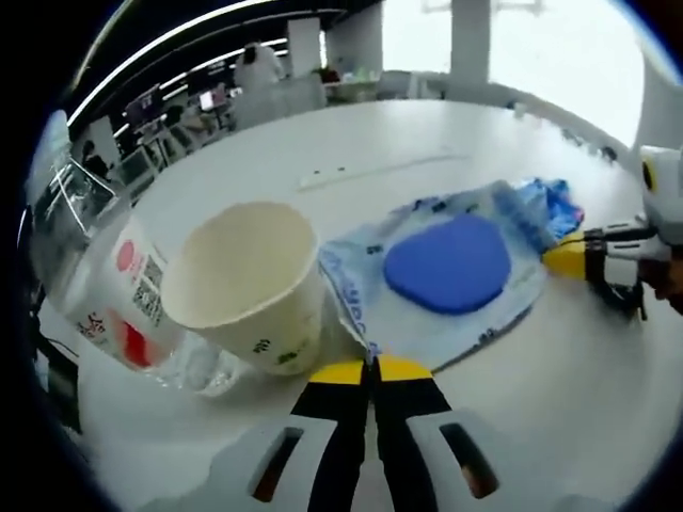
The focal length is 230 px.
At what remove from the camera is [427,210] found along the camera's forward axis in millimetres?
195

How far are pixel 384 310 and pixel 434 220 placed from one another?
0.10m

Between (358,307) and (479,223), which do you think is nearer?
(358,307)

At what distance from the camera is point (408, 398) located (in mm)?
67

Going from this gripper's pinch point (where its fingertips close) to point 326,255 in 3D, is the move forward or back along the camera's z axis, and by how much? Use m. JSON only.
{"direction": "forward", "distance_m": 0.040}

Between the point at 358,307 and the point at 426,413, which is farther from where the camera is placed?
the point at 358,307

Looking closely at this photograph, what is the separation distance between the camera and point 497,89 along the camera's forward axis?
5.244ft

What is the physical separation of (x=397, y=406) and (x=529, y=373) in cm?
10.9

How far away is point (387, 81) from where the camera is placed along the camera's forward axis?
220.6 cm

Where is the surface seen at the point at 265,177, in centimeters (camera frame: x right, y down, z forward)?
(-14.9, -12.7, 30.1)

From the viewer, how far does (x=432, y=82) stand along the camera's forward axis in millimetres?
2043

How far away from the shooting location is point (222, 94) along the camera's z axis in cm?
182.6

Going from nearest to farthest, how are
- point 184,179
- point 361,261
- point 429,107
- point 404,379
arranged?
point 404,379
point 361,261
point 184,179
point 429,107

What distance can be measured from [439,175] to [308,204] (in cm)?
17.0

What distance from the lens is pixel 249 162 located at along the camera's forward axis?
361mm

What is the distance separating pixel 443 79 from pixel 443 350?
311.2cm

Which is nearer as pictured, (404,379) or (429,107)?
(404,379)

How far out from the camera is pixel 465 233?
0.18 m

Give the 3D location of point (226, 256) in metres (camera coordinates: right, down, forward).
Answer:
(-0.070, -0.003, 0.100)

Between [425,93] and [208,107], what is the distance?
9.027 feet

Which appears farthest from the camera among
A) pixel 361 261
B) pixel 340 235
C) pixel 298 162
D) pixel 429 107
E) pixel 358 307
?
pixel 429 107

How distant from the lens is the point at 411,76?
2017 mm

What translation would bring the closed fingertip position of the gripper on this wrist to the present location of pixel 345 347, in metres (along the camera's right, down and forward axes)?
(-0.009, 0.003, 0.010)

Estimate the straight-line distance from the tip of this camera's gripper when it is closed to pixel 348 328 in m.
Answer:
0.02

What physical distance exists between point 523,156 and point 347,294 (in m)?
0.47

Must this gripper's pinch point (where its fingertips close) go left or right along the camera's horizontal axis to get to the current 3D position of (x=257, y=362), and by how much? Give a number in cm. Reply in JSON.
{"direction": "left", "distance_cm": 4.6}

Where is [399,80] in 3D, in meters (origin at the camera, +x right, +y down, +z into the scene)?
(0.441, -2.273, 2.140)
